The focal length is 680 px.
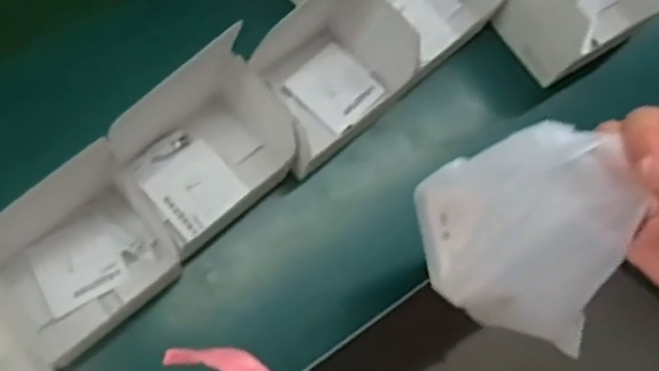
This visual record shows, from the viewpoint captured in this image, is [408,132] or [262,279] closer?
[262,279]

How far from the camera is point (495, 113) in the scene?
0.816 metres

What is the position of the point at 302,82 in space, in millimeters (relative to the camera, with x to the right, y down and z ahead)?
(-31, -112, 734)

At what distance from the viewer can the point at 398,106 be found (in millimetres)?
762

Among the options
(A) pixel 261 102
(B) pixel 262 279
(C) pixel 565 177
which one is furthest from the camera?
(B) pixel 262 279

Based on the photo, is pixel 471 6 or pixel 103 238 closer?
pixel 103 238

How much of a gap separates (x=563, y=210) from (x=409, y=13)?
0.385m

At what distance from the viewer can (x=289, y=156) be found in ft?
2.153

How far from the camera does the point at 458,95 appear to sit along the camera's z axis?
0.801m

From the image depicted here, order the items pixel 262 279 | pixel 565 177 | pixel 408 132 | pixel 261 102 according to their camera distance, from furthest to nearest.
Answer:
pixel 408 132 → pixel 262 279 → pixel 261 102 → pixel 565 177

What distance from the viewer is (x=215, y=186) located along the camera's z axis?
2.219 ft

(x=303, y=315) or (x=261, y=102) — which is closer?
(x=261, y=102)

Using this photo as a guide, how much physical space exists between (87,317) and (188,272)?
0.343 feet

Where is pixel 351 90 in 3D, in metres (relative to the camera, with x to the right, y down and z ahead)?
(0.022, -0.104, 0.747)

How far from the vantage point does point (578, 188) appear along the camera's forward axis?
432 millimetres

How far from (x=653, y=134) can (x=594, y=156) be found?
31 millimetres

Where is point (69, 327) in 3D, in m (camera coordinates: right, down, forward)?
(-0.242, 0.133, 0.611)

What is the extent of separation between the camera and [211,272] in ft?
2.185

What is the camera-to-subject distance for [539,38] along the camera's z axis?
76.7cm

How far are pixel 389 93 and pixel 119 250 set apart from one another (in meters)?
0.328

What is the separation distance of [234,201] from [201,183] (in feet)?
0.129

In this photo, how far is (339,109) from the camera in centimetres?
73.4

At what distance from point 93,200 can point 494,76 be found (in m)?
0.467
